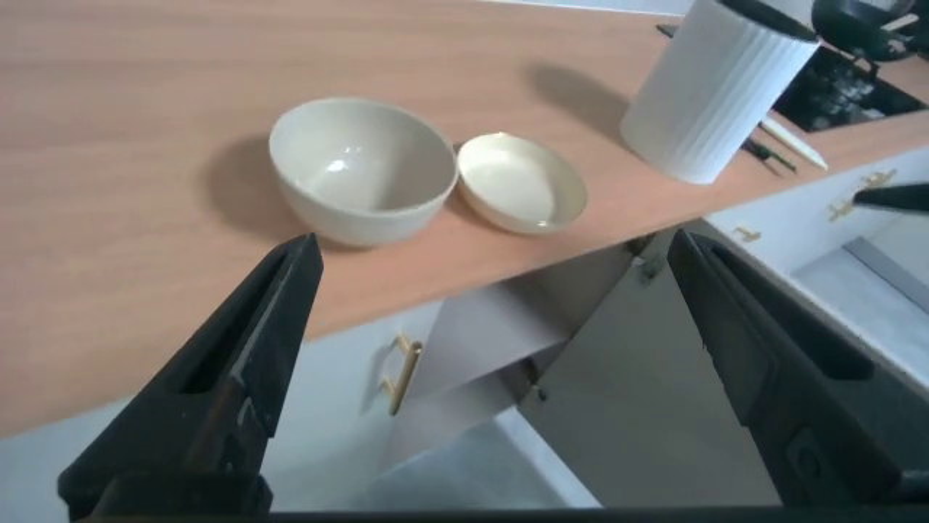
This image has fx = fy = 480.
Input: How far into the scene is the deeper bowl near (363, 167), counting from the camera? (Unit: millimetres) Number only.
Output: 429
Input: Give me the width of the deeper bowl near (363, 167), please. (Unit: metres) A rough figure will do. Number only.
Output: 0.13
